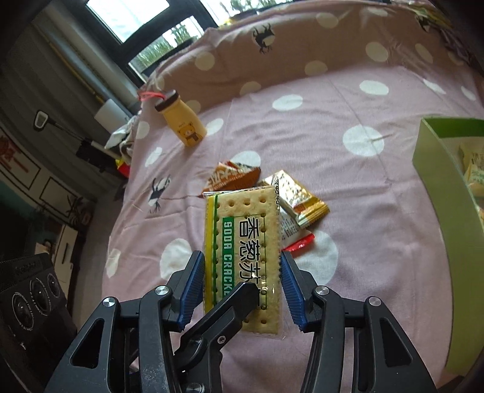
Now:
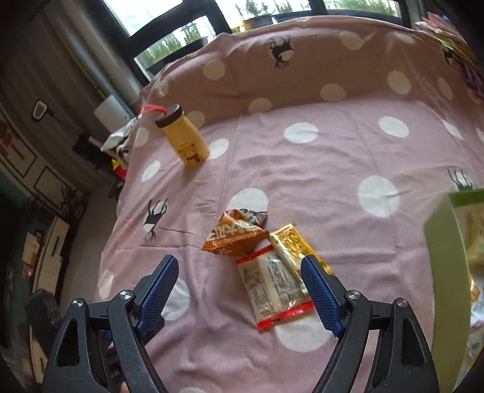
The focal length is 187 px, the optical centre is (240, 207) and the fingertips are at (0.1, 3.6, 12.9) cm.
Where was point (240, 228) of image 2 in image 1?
[233, 172]
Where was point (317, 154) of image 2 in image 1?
[303, 116]
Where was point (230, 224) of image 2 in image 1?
[224, 169]
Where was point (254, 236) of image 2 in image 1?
[247, 174]
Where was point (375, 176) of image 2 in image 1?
[359, 126]
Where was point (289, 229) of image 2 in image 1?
[280, 174]
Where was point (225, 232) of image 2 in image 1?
[220, 177]
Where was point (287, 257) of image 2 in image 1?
[280, 197]
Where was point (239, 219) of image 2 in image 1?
[233, 167]
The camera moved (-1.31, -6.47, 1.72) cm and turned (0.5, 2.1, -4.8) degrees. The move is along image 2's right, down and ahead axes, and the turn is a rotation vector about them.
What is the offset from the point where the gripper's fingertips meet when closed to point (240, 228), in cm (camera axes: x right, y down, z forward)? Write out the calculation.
Same point in image 1: (233, 172)
Lens distortion: small
Corrected for the turn = (233, 172) rotated by (-0.5, -2.1, 4.8) degrees = (229, 173)
Disparity in y = 173 − 228 = -55 px
Pixels from centre = 173 − 207 = -34 px
Depth = (focal length × move down − pixels from centre × move ahead) ÷ disparity = (187 × (-6.47) − (-34) × 1.72) ÷ (-55) = (-1209.89 − (-58.48)) ÷ (-55) = -1151.41 ÷ (-55) = 20.9 cm
Right of the camera ≈ 0.0 cm
Down from the camera ≈ 2.5 cm
From the fingertips = (right, down, depth) − fingertips = (0.0, 2.5, 20.9) − (0.1, 3.6, 12.9) = (-0.1, -1.1, 8.0) cm
Between the fingers? no
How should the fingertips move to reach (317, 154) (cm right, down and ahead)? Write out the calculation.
Same point in image 1: (303, 116)
Lens distortion: too large to triangulate
Estimated depth ≈ 28.7 cm
Right of the camera ≈ 12.9 cm
Down from the camera ≈ -8.8 cm
From the fingertips = (right, down, depth) − fingertips = (12.9, -8.8, 28.7) − (0.1, 3.6, 12.9) = (12.8, -12.4, 15.8) cm
Between the fingers? no
